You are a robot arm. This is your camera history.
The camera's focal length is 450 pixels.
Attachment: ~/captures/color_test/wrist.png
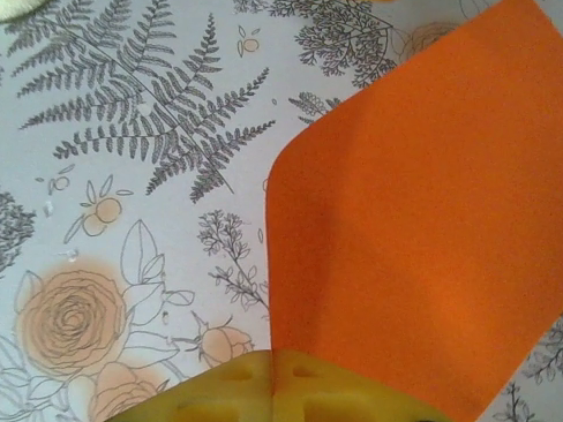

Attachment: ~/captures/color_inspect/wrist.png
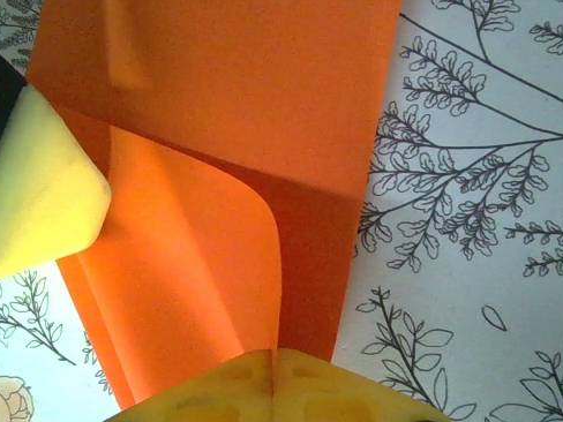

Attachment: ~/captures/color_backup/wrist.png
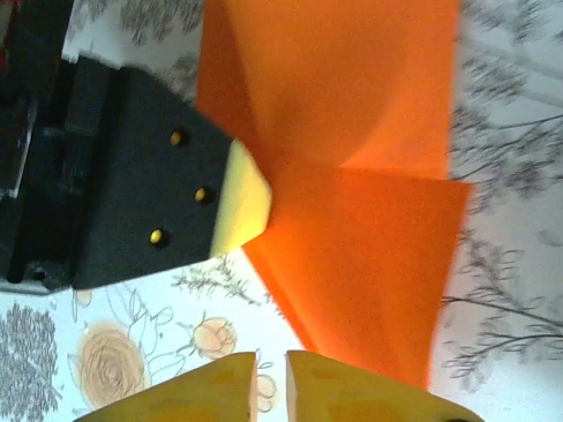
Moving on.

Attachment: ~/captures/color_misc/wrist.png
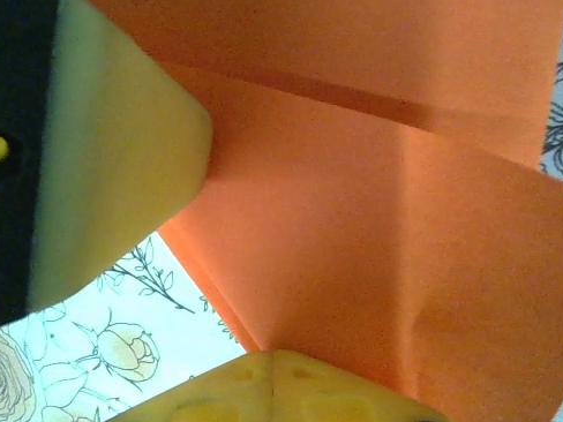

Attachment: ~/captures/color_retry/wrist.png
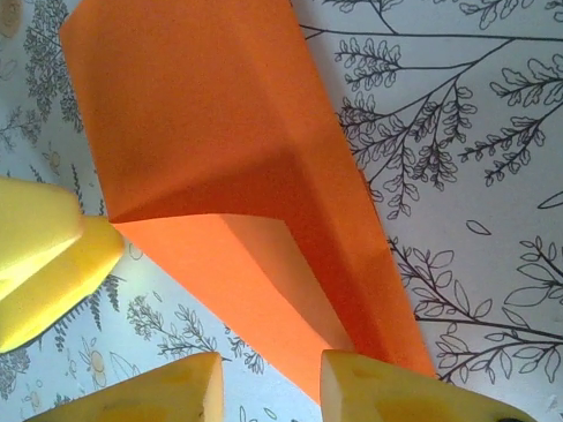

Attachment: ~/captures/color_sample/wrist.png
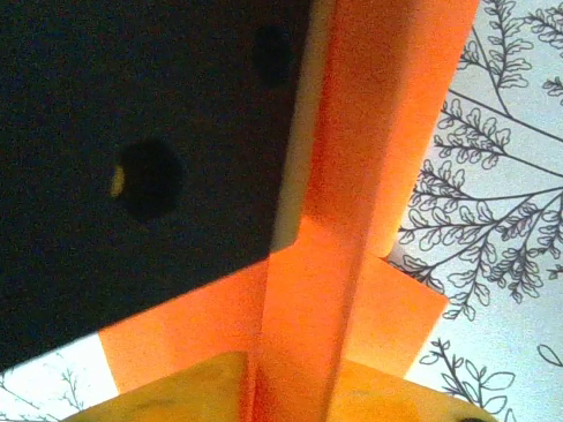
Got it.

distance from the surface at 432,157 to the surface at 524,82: 0.03 meters.
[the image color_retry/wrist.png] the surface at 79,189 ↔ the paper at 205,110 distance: 0.09 meters.
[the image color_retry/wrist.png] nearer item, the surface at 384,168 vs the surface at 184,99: The surface at 384,168.
